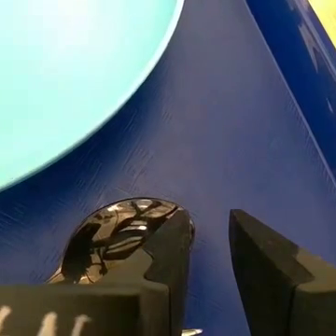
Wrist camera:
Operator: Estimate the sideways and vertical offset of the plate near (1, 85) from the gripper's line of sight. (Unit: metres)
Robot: 0.092 to the left and 0.044 up
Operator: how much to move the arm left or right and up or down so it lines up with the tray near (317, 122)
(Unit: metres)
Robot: 0.062 to the right and 0.024 up
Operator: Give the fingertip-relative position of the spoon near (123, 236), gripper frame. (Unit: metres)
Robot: 0.033 to the left, 0.012 down and 0.008 forward
